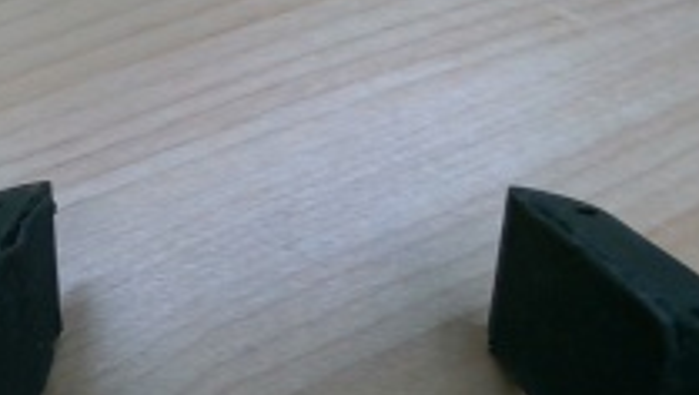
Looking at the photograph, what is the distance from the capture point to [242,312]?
0.349ft

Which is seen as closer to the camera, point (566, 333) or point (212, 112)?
point (566, 333)

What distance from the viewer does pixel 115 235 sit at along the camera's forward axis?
109mm

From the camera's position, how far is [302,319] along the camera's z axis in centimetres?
10.8

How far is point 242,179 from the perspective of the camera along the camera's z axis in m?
0.12

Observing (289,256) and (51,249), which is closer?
(51,249)

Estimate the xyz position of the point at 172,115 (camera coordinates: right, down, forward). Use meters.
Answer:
(-0.031, -0.014, 0.122)

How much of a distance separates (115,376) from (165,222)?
2.6 centimetres

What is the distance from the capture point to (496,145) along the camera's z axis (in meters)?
0.13

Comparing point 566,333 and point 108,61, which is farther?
point 108,61

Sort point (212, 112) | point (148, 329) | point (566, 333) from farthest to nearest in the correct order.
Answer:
point (212, 112) > point (148, 329) > point (566, 333)

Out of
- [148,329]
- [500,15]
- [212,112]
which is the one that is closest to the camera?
[148,329]

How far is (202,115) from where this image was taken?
12.3cm

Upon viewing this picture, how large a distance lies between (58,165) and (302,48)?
0.162 ft

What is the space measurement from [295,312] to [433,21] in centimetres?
6.5

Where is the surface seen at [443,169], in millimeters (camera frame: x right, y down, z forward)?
(15, -5, 126)

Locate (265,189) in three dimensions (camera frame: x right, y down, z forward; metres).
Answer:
(-0.014, -0.001, 0.118)

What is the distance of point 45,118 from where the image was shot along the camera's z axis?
0.384ft

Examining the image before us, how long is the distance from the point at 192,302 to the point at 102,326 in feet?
0.04

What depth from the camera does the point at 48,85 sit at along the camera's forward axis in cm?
12.1

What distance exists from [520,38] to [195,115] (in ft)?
0.21

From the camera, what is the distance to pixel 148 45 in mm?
129

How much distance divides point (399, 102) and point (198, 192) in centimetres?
4.0
